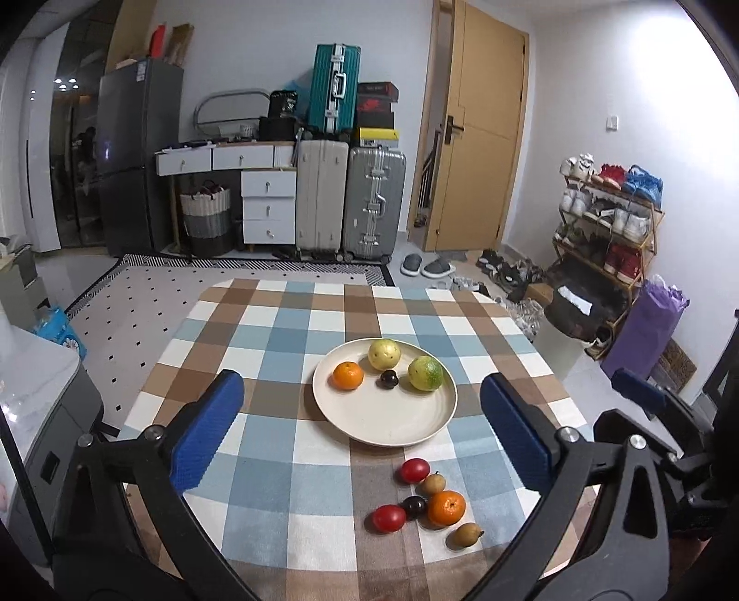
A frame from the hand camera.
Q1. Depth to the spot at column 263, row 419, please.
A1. ~0.324 m.

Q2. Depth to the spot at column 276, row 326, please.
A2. ~0.499 m.

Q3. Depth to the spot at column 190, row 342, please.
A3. ~0.422 m.

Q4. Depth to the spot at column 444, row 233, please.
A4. ~2.218 m.

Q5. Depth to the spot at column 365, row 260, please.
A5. ~1.908 m.

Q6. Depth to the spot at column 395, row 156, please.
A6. ~1.576 m.

